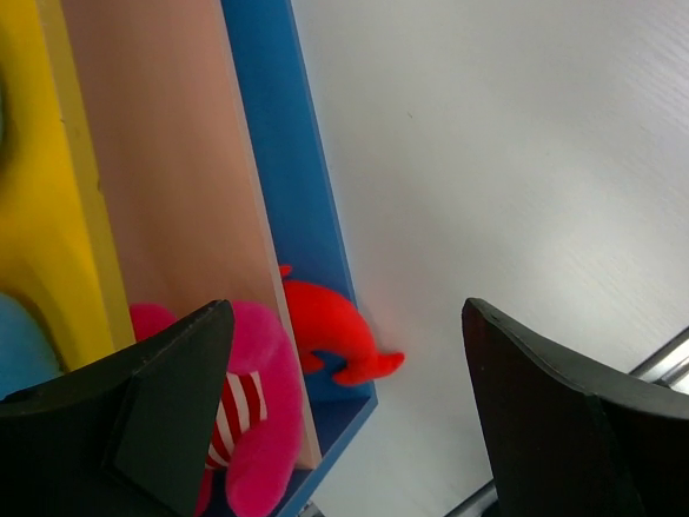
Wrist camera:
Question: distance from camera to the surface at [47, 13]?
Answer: approximately 18.3 centimeters

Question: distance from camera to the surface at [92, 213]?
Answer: approximately 18.6 centimeters

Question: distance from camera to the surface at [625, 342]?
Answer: approximately 36.0 centimeters

